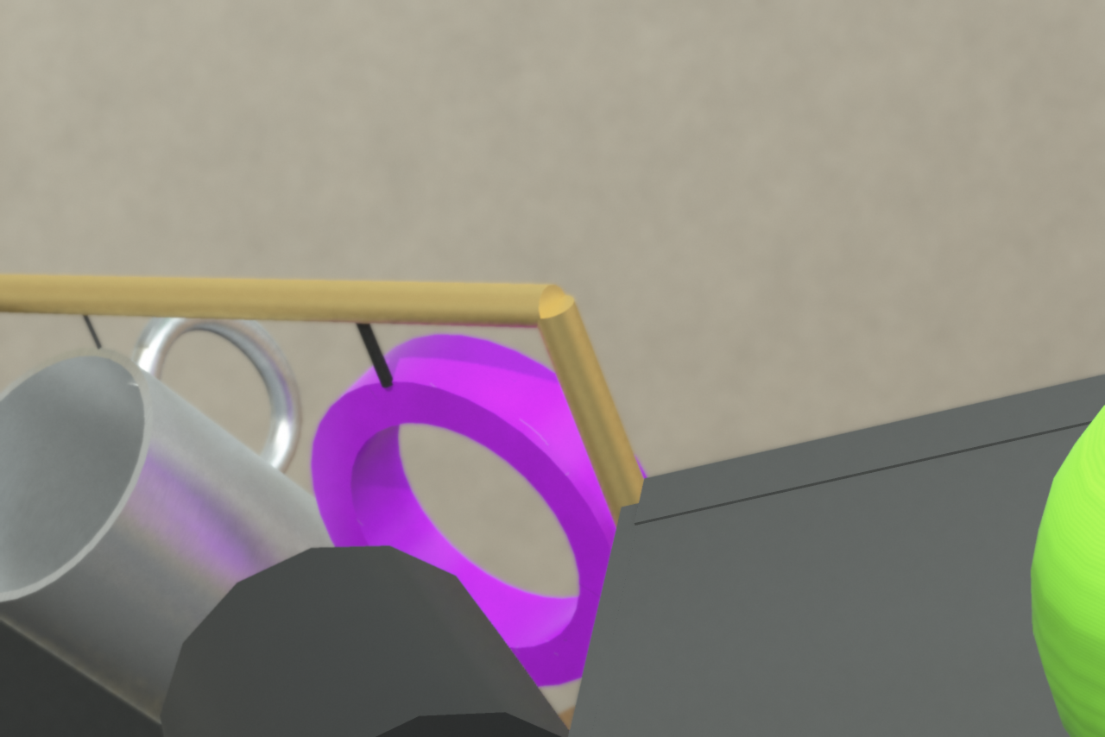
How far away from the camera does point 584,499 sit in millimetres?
939

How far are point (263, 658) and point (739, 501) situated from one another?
6.18 inches

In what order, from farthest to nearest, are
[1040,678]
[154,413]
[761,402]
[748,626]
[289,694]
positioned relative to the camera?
[761,402] > [154,413] > [289,694] > [748,626] > [1040,678]

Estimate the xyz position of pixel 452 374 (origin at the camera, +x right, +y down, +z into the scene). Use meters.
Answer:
(-0.027, 0.002, 0.951)

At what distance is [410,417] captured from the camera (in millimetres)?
960

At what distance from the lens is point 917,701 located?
0.528 m

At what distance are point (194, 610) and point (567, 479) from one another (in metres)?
0.134

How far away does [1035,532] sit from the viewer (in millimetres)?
558

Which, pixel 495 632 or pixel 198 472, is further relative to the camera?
pixel 198 472

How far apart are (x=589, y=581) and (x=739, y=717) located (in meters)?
0.417

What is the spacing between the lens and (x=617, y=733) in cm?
54.8

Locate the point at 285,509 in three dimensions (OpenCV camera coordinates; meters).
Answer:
(-0.079, 0.042, 1.035)

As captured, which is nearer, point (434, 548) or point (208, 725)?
point (208, 725)

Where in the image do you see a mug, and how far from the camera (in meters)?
(165, 517), 0.992 meters

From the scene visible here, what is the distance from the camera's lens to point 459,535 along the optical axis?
10.469 ft

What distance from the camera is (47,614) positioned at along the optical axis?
995 millimetres

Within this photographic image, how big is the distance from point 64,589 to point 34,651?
34.65 inches

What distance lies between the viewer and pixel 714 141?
3.160 metres
